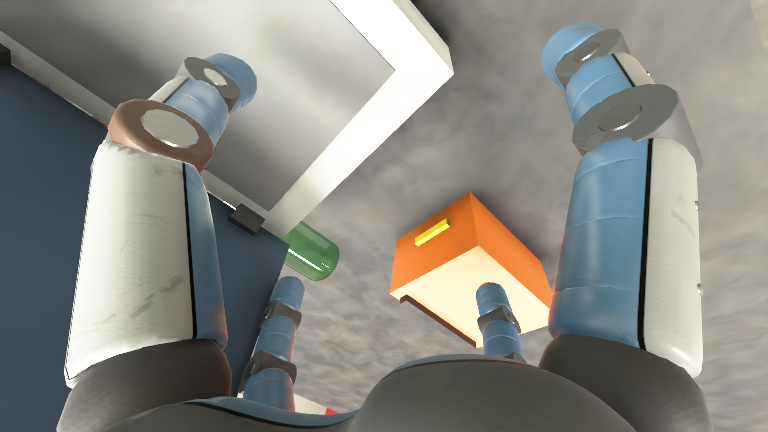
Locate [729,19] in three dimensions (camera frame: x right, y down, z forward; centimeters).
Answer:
(23.2, -13.2, 19.6)

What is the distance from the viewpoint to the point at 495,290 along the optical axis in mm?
206

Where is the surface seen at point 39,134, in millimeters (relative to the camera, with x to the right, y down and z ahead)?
(-205, -49, 174)

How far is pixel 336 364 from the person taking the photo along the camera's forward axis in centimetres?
62.3

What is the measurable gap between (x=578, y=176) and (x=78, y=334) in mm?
106

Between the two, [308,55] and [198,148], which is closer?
[198,148]

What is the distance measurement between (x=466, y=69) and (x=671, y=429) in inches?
9.68

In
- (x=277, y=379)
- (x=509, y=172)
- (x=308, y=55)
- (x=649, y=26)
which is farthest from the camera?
(x=509, y=172)

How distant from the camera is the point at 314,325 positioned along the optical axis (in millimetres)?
529

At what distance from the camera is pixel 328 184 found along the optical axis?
226 millimetres

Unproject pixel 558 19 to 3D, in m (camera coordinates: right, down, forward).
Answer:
(0.124, -0.140, 0.208)

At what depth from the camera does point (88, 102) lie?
0.207 meters

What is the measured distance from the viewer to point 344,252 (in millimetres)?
393

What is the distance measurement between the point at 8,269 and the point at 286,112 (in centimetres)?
14.5

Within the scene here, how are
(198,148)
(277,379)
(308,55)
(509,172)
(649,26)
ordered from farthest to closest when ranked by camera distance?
(509,172) > (649,26) > (308,55) > (277,379) > (198,148)

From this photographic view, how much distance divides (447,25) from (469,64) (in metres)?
0.033

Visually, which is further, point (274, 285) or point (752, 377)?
point (752, 377)

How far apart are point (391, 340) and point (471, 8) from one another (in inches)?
19.43

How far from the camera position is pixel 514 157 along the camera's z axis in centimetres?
27.7

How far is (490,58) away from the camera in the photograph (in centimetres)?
22.8

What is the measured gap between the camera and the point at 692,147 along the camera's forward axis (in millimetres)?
68

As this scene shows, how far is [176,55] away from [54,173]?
3.73 inches

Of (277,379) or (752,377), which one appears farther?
(752,377)
